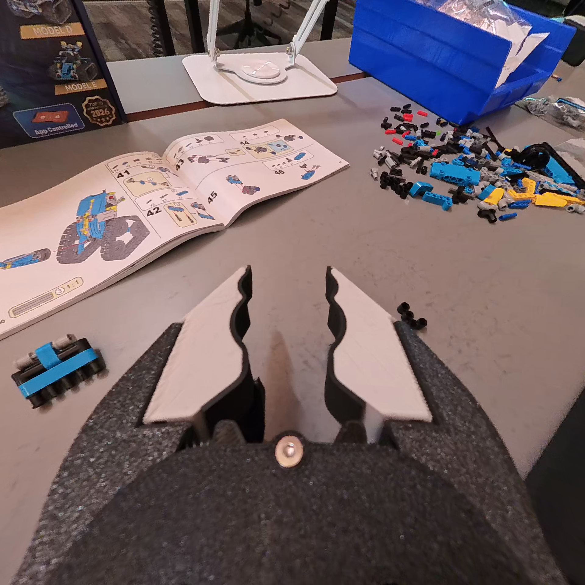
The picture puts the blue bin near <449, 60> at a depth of 36 centimeters.
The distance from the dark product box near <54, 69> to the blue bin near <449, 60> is 49 centimeters.
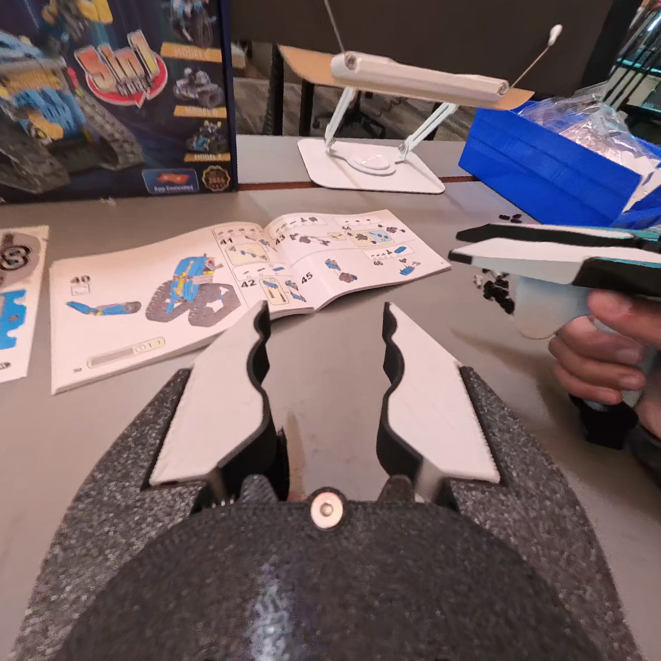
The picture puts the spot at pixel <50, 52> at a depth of 20 centimeters.
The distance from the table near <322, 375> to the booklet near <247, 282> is 10 centimeters.
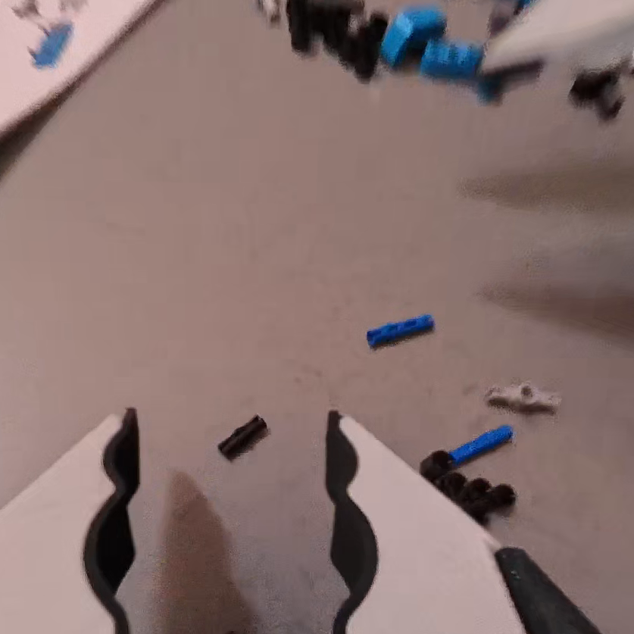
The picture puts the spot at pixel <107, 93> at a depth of 23 centimeters.
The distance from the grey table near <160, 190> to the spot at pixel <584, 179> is 17 centimeters.
